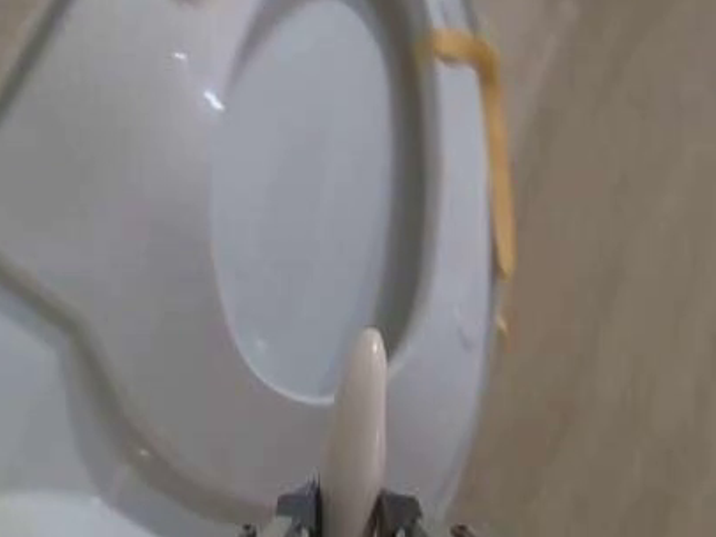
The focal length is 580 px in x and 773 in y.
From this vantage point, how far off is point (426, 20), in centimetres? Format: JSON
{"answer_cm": 52.0}

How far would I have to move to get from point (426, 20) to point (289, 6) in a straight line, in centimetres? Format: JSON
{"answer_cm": 13.4}

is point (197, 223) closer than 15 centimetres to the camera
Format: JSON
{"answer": false}

